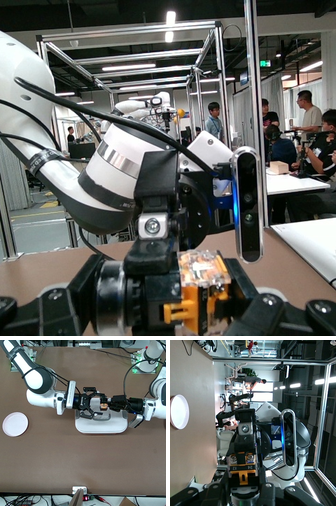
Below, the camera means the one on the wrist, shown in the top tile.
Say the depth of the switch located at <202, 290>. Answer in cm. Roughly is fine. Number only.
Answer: 12
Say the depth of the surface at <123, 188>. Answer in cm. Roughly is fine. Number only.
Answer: 31
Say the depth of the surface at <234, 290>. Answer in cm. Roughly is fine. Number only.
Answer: 12
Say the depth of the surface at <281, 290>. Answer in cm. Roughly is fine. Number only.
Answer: 77
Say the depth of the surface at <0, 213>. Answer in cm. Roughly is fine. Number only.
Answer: 121
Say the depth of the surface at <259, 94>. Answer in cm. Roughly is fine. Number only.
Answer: 116
